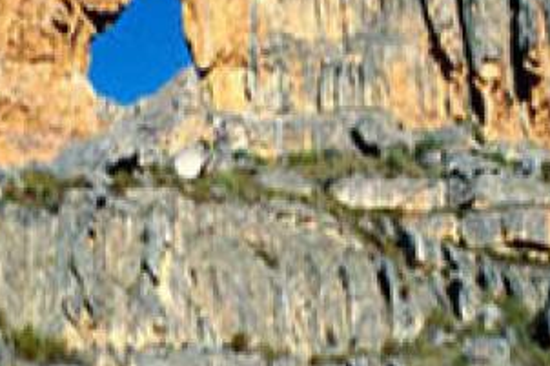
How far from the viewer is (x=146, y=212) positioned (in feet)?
80.4

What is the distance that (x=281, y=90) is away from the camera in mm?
40668

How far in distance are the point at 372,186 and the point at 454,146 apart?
6.00m

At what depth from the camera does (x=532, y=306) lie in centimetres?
3002

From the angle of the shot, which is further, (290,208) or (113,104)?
(113,104)

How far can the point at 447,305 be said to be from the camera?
95.0 feet

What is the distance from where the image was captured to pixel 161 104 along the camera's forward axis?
36964mm

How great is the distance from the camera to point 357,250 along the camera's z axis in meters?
28.3

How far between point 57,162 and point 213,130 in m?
6.93

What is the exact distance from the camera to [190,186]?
2985 cm

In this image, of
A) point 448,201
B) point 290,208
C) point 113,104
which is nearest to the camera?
point 290,208

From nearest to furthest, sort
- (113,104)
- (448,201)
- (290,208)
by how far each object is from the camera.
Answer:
(290,208), (448,201), (113,104)

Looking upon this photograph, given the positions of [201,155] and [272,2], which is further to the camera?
[272,2]

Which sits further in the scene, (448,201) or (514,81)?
(514,81)

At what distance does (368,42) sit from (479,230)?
11.3 meters

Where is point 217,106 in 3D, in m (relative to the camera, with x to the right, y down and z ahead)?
(-1.82, -2.43, 39.70)

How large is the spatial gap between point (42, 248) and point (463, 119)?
23250 millimetres

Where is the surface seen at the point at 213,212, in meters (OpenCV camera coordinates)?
(-1.27, 0.60, 26.12)

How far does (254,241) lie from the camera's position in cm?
2642

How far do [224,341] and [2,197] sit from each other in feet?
16.8

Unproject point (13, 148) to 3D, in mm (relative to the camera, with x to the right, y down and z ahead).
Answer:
(-7227, -957, 34595)

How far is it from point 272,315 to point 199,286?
1757mm

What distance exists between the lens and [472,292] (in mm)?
29381
